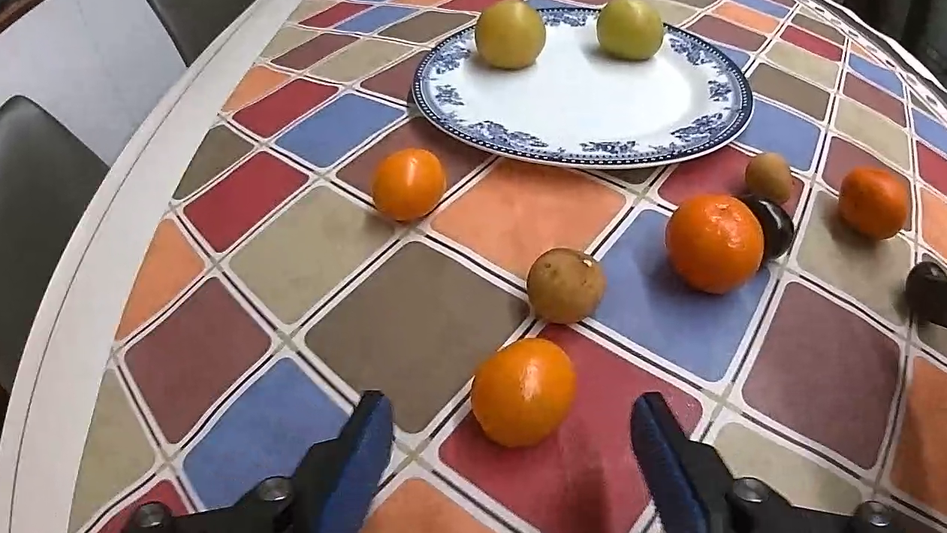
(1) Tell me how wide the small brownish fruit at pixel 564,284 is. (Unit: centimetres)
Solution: approximately 2.7 cm
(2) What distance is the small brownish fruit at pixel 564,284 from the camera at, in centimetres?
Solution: approximately 15.8 cm
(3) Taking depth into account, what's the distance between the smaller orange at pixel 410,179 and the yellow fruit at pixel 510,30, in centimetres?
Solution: approximately 14.5 cm
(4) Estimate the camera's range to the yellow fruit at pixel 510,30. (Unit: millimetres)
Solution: approximately 267 mm
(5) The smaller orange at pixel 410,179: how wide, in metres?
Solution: approximately 0.034 m
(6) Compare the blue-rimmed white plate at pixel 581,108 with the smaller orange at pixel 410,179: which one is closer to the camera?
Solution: the smaller orange
